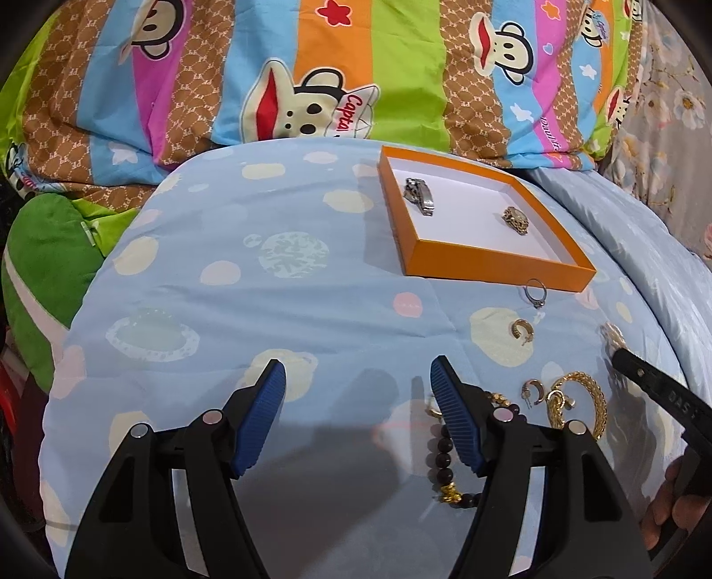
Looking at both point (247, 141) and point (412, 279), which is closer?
point (412, 279)

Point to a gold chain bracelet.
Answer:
(578, 401)

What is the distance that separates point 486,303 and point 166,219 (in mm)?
279

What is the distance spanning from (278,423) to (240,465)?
54mm

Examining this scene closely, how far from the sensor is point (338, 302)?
0.168 metres

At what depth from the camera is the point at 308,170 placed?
290 millimetres

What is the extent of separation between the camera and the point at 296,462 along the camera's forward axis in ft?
0.334

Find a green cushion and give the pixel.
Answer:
[45,276]

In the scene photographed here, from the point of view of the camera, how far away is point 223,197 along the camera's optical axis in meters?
0.234

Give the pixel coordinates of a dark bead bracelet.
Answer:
(445, 454)

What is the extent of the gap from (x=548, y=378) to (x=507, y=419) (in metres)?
0.115

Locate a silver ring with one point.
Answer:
(535, 292)

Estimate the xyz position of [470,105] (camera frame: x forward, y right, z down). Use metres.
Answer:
(0.409, 0.222, -0.355)

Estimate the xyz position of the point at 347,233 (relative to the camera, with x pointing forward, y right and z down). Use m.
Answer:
(0.216, -0.006, -0.045)

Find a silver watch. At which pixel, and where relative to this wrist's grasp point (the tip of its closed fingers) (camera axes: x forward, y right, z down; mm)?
(419, 196), offset (128, 64, -128)

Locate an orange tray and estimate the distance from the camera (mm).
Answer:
[498,271], 189 mm

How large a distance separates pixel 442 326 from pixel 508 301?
6.9cm

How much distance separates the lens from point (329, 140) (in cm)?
36.2

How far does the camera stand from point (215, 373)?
12.4 centimetres

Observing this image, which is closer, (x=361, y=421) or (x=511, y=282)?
(x=361, y=421)

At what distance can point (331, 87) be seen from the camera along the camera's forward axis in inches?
13.40

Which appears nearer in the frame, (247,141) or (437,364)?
(437,364)

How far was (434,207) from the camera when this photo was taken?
0.272m
